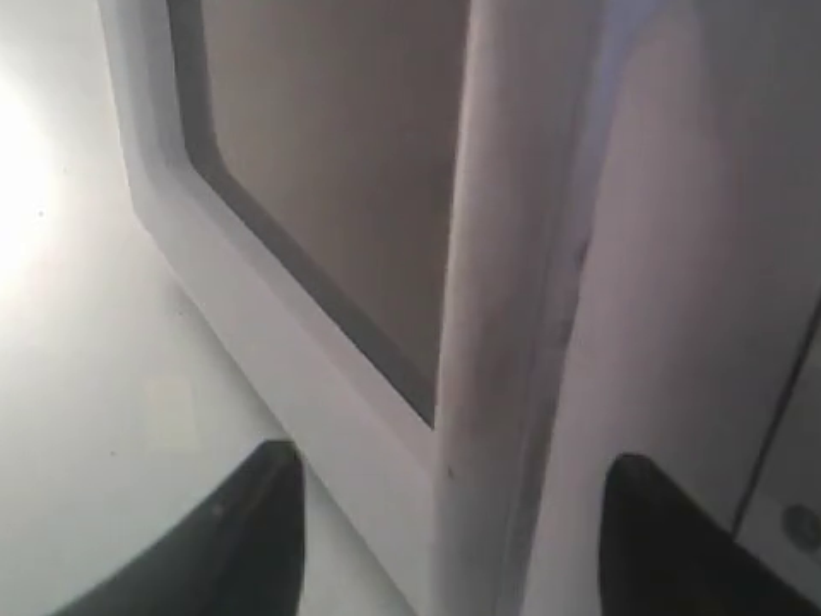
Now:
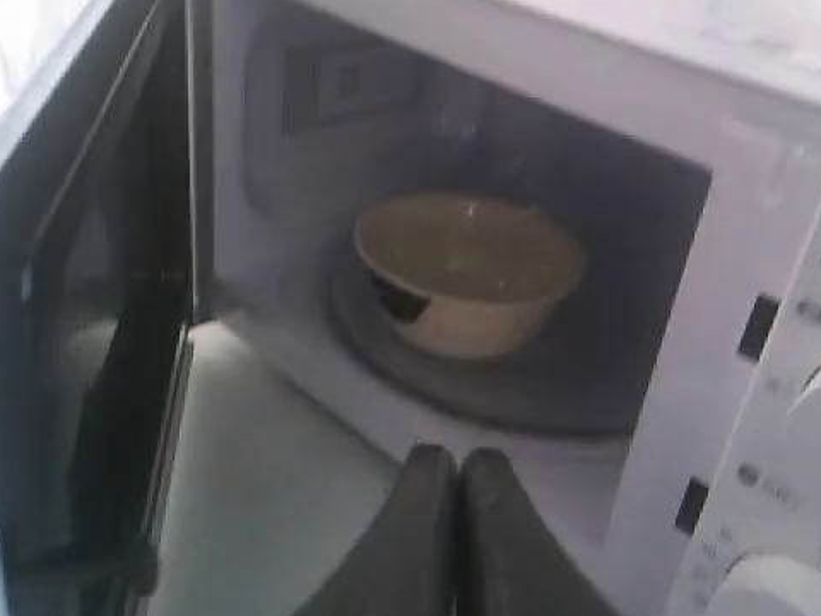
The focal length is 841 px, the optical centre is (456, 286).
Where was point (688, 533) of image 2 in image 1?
hidden
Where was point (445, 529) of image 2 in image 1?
on the gripper
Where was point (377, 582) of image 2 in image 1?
on the gripper
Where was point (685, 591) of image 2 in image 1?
out of view
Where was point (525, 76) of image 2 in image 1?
out of view
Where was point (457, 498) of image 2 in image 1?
on the gripper
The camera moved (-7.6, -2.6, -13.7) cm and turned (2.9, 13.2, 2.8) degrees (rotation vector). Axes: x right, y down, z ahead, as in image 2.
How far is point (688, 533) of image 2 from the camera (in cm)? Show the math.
Match in image 1: hidden, so can't triangulate
Depth ≈ 27.2 cm
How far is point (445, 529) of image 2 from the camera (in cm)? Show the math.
Match in image 1: it moves with the camera, so can't triangulate
Depth ≈ 9.3 cm
